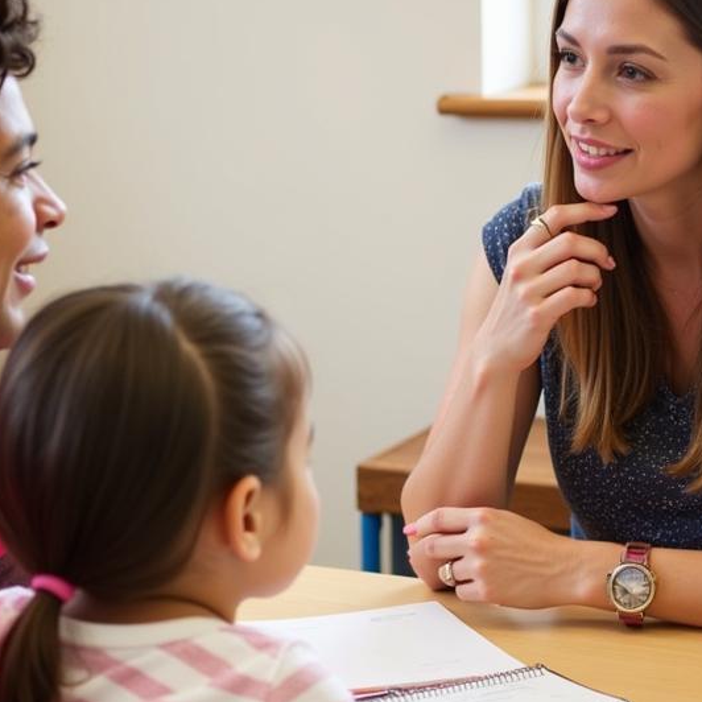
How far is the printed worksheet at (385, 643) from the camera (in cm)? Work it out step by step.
Edges: (246, 623), (523, 665)
Real span ≈ 24.7 cm
Span in the image = √((523 - 246)² + (665 - 623)²) = 280 px
Focal length ≈ 1730 px
Distance from the camera = focal length · real span / span in the image = 1730 · 24.7 / 280 = 152.6 cm
